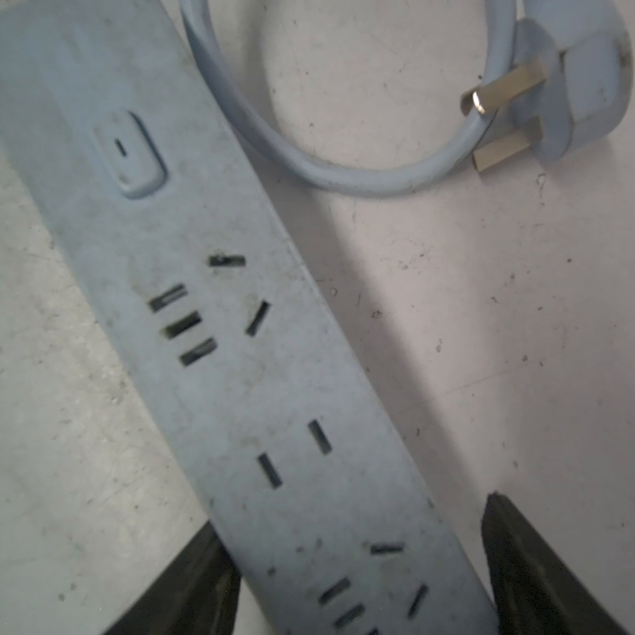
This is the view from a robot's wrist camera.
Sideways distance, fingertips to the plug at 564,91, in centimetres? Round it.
Right: 5 centimetres
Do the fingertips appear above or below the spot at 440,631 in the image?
Above
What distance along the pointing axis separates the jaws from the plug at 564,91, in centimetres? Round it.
4 centimetres
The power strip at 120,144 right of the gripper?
No
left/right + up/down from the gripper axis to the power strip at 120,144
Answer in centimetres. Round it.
Left: 5 centimetres, up: 8 centimetres
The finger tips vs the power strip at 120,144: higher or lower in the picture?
Lower
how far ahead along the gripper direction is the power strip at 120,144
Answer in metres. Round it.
0.02 metres
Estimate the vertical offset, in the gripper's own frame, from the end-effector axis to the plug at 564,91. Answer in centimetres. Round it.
Up: 10 centimetres
